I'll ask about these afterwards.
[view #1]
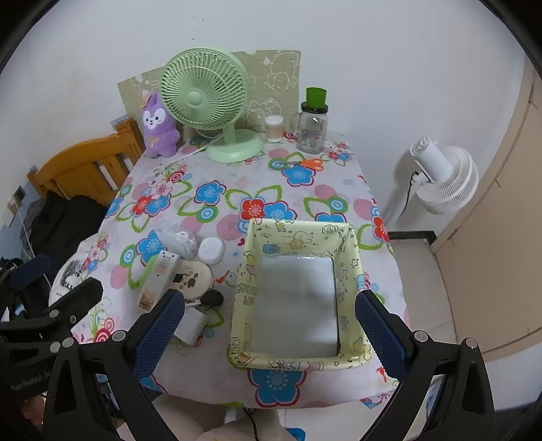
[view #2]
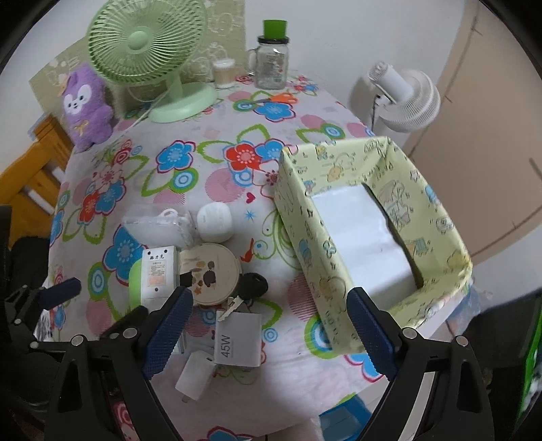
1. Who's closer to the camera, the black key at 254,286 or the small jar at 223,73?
the black key
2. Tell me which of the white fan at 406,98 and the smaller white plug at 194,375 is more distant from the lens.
the white fan
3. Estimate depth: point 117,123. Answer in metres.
0.385 m
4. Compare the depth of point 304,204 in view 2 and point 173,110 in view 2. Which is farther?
point 173,110 in view 2
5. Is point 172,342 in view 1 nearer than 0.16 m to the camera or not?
no
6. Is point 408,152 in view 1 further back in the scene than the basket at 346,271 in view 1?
yes
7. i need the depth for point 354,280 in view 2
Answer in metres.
0.229 m
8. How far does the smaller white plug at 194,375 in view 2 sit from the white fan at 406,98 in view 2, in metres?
0.883 m
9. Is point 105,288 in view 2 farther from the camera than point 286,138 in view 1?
no
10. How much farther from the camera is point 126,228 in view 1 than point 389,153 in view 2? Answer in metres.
0.209 m
